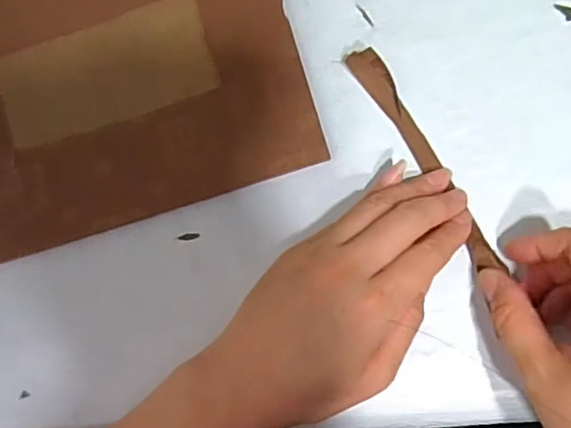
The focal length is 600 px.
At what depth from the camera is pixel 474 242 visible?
0.325 m

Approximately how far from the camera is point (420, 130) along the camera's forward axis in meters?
0.338

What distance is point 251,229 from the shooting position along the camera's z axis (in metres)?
0.339

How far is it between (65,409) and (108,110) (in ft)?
0.581

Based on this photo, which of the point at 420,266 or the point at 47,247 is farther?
the point at 47,247

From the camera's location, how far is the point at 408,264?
284 millimetres

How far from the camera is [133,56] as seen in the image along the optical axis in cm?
35.9

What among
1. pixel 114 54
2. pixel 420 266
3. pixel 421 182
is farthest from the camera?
pixel 114 54

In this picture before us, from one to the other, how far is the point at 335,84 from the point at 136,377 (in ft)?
0.663

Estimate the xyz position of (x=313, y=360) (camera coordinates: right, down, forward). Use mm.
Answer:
(13, 70, 275)

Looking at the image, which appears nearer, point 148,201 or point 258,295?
point 258,295

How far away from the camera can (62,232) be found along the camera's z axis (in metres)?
0.354

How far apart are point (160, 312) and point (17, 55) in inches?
7.08

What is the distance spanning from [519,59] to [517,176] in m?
0.064

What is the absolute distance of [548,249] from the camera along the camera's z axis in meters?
0.292

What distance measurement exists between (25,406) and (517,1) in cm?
36.3

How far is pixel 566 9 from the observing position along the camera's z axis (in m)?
0.345

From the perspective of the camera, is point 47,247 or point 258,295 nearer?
point 258,295

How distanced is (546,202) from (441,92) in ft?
0.270

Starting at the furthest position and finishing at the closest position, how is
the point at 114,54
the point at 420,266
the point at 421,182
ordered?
the point at 114,54 > the point at 421,182 > the point at 420,266

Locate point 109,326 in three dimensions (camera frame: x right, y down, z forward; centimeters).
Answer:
(-10.3, 6.6, 33.8)

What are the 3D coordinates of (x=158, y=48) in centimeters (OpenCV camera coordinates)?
(-7.5, -9.5, 35.7)

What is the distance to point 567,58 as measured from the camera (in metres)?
0.339
